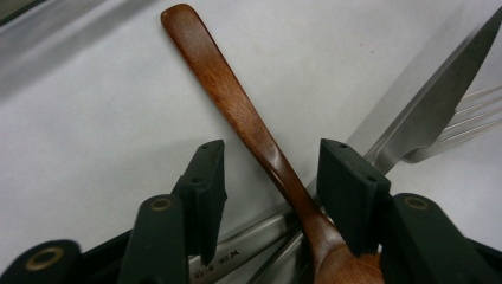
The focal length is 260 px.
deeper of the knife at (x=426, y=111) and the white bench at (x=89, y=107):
knife
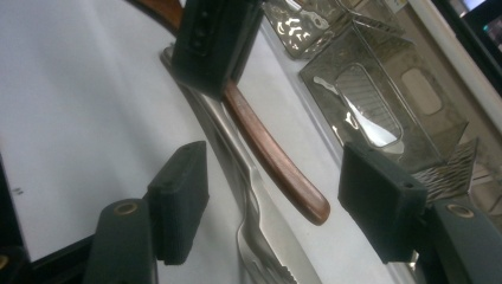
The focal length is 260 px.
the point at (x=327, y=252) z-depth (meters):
0.193
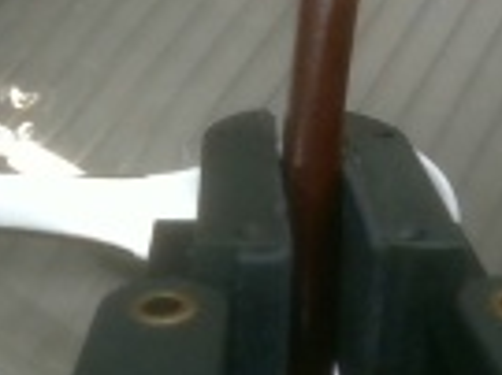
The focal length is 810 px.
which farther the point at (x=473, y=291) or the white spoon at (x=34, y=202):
white spoon at (x=34, y=202)
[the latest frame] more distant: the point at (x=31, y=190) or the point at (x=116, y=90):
point at (x=116, y=90)
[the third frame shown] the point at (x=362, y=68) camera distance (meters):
0.211
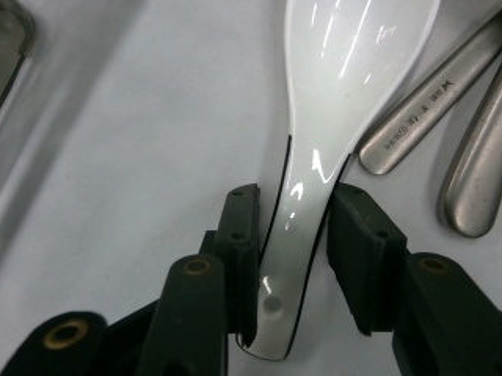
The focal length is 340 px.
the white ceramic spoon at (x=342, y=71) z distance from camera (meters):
0.093
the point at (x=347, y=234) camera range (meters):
0.082
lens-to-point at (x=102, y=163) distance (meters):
0.115
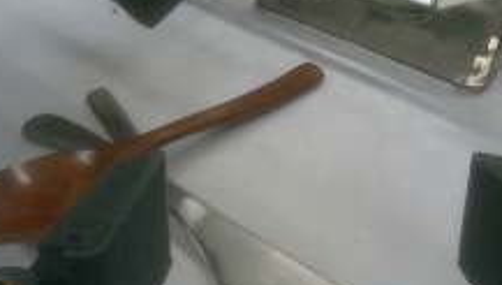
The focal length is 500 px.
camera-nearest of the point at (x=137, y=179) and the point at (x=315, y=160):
point at (x=137, y=179)
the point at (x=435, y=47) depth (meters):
0.247
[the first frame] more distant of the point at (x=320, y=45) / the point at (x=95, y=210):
point at (x=320, y=45)
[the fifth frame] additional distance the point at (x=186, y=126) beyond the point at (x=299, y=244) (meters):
0.031
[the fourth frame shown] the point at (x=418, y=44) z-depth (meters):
0.095
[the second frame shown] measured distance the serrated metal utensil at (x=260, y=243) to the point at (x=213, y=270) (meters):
0.031
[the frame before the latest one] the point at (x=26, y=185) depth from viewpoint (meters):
0.116
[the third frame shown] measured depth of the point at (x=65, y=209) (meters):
0.175
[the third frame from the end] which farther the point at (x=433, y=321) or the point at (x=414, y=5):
point at (x=414, y=5)
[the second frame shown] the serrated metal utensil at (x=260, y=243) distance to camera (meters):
0.150
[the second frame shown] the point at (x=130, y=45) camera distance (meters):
0.171
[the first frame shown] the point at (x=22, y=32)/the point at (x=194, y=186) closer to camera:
point at (x=194, y=186)
